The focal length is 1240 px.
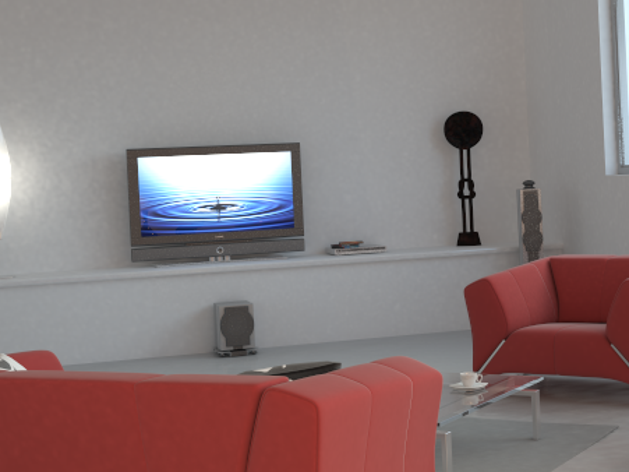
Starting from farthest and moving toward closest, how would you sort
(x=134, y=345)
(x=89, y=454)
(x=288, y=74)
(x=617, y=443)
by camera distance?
(x=288, y=74) → (x=134, y=345) → (x=617, y=443) → (x=89, y=454)

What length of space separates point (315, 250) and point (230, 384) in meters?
6.79

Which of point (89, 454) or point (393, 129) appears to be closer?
point (89, 454)

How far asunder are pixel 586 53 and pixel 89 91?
388 cm

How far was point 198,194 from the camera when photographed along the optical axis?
9.81 meters

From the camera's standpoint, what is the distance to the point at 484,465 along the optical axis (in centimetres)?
538

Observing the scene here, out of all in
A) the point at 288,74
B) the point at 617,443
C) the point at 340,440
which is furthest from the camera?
the point at 288,74

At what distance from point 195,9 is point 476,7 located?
94.2 inches

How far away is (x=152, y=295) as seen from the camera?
9406 millimetres

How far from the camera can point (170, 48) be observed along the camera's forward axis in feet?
32.7

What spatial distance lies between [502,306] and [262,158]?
3499mm

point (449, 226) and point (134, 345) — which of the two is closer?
point (134, 345)

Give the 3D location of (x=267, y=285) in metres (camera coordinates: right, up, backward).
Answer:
(-0.36, -0.38, -9.59)

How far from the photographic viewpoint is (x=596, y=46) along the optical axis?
30.2ft

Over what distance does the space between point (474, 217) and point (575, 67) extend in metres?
1.66

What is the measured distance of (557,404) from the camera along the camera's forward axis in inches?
263

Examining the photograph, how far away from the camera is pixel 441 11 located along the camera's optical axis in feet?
34.2

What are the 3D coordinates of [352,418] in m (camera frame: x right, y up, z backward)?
(0.11, -0.52, -3.55)

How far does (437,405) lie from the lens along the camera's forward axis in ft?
13.6

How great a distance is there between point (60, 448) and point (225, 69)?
21.5 feet

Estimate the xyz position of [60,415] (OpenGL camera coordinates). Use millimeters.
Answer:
(-747, -529, -3780)

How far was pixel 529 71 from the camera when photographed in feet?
34.5
